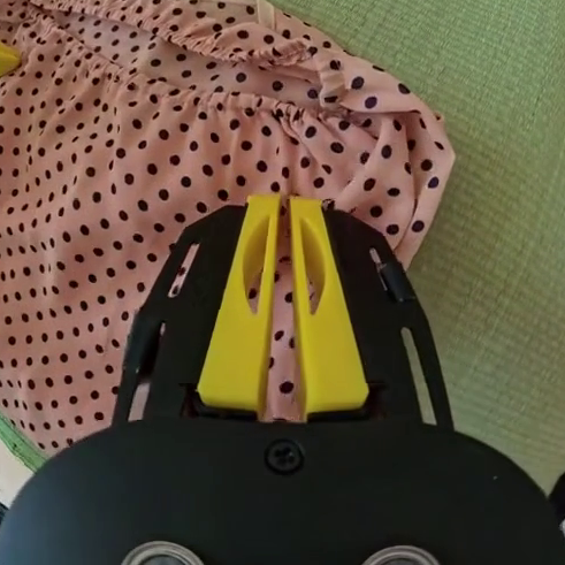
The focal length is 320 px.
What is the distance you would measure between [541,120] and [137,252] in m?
0.31

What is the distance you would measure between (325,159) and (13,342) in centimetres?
28.3

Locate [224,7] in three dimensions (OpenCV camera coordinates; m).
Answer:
(-0.044, -0.196, 0.175)

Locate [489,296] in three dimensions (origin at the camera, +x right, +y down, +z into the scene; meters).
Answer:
(0.139, 0.015, 0.195)

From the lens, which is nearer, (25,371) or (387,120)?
(387,120)

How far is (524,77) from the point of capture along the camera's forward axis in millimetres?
167

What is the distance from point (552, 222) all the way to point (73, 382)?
375mm

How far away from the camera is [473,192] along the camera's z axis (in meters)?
0.19

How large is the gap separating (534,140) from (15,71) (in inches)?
17.22

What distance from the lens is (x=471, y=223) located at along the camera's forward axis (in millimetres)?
189

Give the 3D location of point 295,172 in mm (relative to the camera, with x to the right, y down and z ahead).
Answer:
(8, -66, 185)

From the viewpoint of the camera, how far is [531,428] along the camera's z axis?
20.9 centimetres

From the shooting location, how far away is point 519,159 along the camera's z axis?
0.585ft

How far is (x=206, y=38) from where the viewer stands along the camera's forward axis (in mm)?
172

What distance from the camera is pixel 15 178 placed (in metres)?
0.21

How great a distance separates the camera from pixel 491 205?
7.32 inches

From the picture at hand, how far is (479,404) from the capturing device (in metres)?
0.21

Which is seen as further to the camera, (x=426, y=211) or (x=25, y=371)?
(x=25, y=371)

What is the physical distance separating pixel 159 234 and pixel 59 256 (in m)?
0.08

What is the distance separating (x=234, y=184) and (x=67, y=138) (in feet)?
0.47
